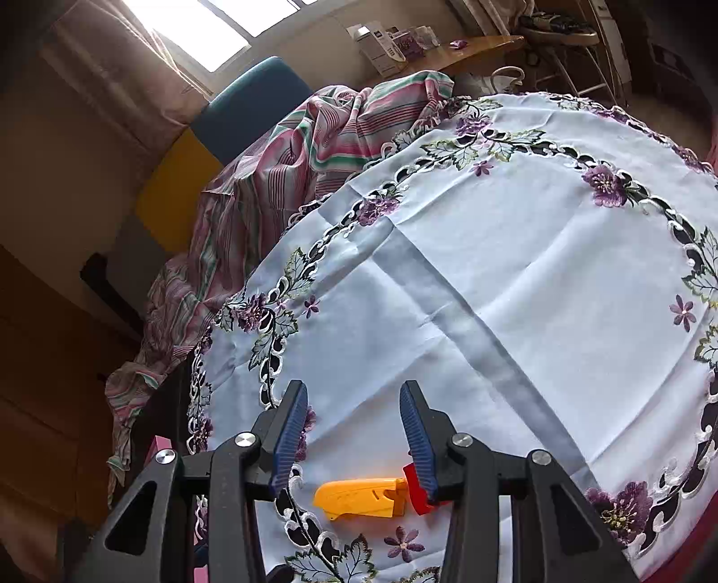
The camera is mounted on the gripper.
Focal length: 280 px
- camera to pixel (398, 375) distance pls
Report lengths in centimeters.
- 21.4 cm
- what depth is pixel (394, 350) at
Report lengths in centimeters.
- 22.9 cm
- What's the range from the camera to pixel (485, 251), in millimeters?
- 219 mm
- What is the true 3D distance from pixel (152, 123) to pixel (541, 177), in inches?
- 44.1 in
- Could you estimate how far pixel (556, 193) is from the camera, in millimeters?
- 193 mm
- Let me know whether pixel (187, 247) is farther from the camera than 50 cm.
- yes
